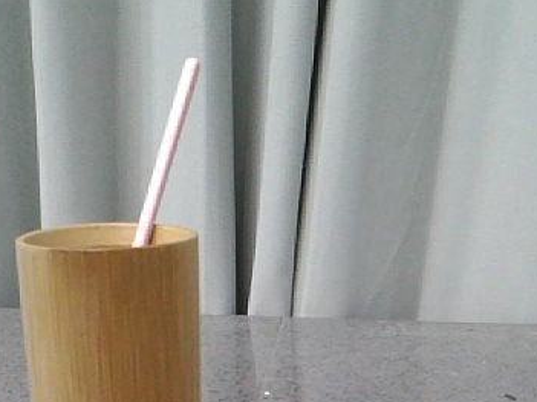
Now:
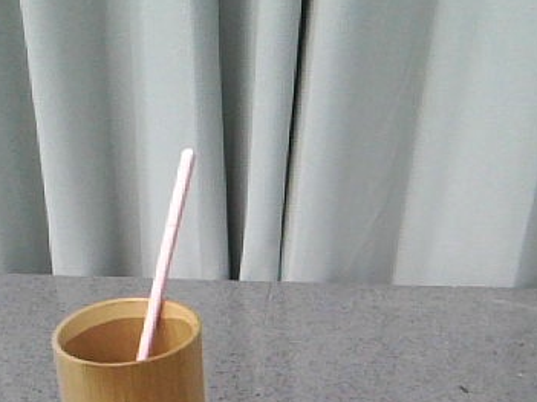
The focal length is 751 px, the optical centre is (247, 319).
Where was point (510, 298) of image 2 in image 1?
out of view
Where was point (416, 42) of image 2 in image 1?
[437, 58]
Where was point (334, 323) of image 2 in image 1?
[353, 346]
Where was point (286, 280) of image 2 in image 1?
[299, 315]
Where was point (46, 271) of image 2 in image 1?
hidden
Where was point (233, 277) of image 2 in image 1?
[240, 312]
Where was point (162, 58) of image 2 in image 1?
[172, 71]
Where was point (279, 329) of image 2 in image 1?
[291, 349]
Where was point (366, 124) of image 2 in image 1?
[385, 142]
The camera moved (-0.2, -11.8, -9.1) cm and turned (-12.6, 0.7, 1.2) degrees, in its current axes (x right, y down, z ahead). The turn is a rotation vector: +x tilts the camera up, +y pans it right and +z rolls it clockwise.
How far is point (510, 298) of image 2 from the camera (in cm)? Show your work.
In image 1: out of view, so can't triangulate
Depth: about 73.6 cm
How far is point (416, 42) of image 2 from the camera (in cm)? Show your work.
In image 1: (437, 58)
Lens distortion: small
With the camera's turn undone = (437, 58) rotated by (12.6, -0.7, -1.2) degrees = (440, -149)
Shift in y = -149 - 42 = -191 px
Pixels from centre = -149 - 319 = -468 px
Depth = (focal length * move down - pixels from centre * move ahead) / shift = (751 * (-11.8) - (-468) * (-9.1)) / (-191) = (-8861.8 - 4258.8) / (-191) = -13120.6 / (-191) = 68.7 cm
